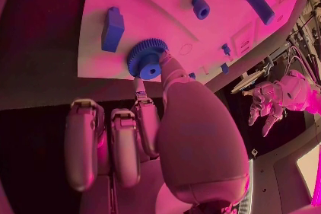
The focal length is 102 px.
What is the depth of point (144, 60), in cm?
11.8
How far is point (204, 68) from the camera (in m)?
0.236
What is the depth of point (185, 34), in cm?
12.7
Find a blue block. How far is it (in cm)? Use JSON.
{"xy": [112, 28], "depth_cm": 6.0}
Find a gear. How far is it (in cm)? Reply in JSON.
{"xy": [147, 59], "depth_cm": 11.7}
